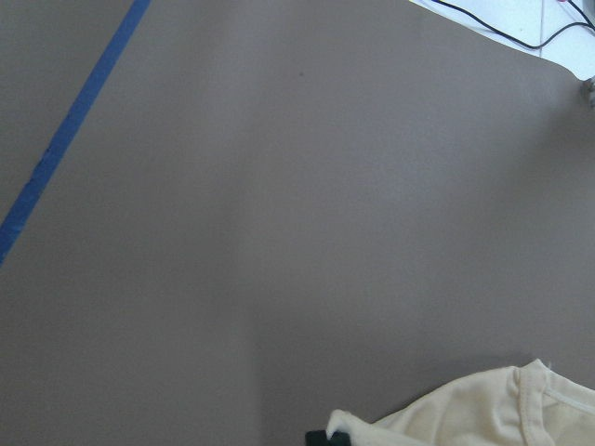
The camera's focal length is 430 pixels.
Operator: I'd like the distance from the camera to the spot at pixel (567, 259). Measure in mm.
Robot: 323 mm
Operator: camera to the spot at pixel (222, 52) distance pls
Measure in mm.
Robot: 300 mm
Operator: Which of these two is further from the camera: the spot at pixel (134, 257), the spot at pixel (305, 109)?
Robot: the spot at pixel (305, 109)
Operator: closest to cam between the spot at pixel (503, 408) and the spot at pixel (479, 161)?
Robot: the spot at pixel (503, 408)
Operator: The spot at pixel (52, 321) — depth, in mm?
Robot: 220 mm
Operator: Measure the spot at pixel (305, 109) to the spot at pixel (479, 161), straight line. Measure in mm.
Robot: 140 mm
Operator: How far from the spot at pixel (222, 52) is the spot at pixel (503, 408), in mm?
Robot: 296 mm
